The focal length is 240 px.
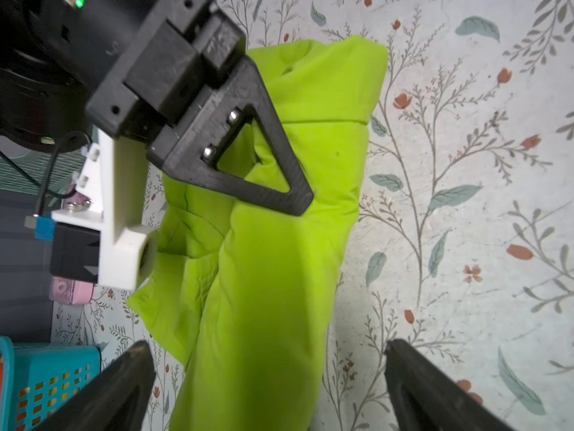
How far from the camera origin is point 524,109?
0.159 metres

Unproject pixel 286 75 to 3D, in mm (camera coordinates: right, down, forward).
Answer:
(-1, -73, 134)

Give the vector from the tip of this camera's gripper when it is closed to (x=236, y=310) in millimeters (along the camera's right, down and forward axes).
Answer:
(-20, -1, 38)

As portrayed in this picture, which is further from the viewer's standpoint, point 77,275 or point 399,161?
point 399,161

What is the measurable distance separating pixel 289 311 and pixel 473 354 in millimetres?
116

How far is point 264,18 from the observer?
0.263 metres

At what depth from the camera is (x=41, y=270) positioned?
16.88 inches

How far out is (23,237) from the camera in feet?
1.350

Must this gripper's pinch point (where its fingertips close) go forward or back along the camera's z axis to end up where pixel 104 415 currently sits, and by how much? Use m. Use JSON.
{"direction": "back", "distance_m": 0.030}

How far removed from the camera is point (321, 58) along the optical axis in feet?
0.434

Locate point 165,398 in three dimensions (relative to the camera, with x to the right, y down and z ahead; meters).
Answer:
(-0.135, 0.189, 0.256)

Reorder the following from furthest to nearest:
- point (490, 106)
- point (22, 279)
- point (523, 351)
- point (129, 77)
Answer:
point (22, 279), point (490, 106), point (523, 351), point (129, 77)

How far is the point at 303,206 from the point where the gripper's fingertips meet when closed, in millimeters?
73

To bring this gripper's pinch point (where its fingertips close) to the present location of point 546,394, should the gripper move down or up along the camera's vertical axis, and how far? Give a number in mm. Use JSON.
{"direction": "down", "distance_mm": 38}

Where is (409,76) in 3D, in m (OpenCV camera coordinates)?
(0.091, -0.098, 0.190)

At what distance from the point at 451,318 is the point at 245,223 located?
0.460 feet

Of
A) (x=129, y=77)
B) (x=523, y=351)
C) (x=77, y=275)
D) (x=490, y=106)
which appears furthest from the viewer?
(x=490, y=106)

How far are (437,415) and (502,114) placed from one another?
0.564ft

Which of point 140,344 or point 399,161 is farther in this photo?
point 399,161

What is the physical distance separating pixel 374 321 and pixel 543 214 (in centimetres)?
11.3

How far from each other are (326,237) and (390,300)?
0.076 m

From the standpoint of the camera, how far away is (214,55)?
0.318 ft

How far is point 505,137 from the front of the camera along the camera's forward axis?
0.528ft

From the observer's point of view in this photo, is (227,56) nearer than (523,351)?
Yes

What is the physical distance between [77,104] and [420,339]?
26.8cm

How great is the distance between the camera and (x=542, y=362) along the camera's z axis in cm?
14.2

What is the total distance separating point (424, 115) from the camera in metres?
0.182
